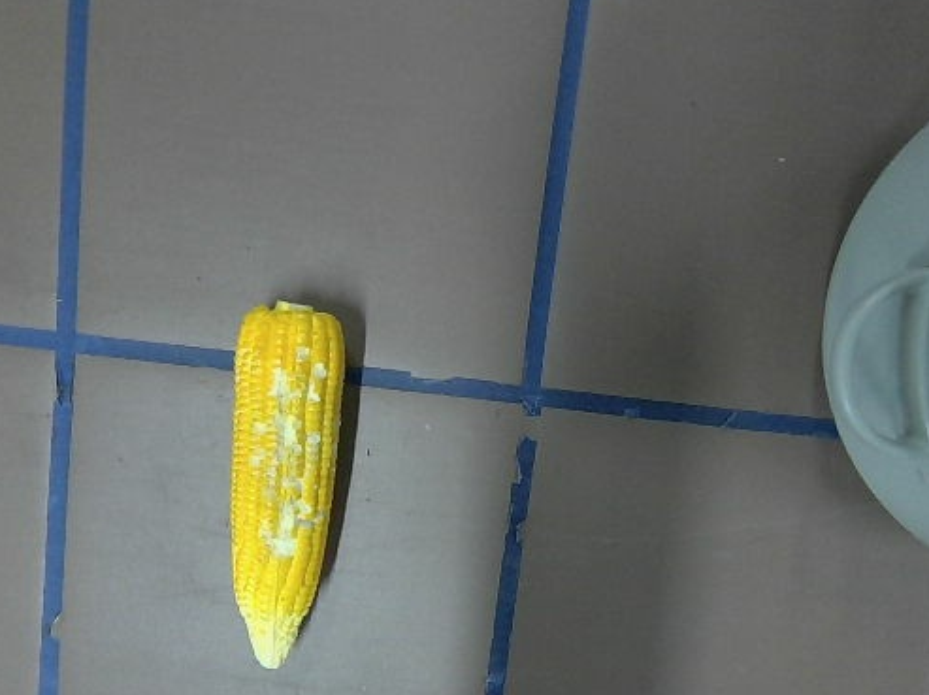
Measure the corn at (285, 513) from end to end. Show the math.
Actual span ~ 18.0 cm
Edge pixels: (283, 660), (290, 304)
Span in pixels = sqrt((290 - 283)**2 + (660 - 304)**2) = 356 px
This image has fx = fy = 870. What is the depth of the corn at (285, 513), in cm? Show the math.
Distance from the camera = focal length * actual span / span in pixels = 870 * 18.0 / 356 = 44.0 cm
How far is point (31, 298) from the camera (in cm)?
44.1
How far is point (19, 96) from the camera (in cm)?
42.6
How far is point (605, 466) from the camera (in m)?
0.456
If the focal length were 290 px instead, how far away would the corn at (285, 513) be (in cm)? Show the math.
Distance from the camera = focal length * actual span / span in pixels = 290 * 18.0 / 356 = 14.7 cm
